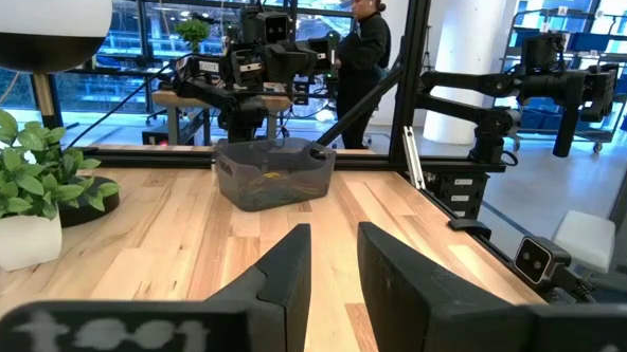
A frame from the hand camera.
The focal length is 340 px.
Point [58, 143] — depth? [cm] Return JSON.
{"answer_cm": 38.7}
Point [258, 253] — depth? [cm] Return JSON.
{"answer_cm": 44.8}
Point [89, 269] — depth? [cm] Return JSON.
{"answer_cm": 39.1}
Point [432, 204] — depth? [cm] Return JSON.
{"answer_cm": 64.1}
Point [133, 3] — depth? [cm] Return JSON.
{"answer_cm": 336.3}
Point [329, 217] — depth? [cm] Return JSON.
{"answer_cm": 56.4}
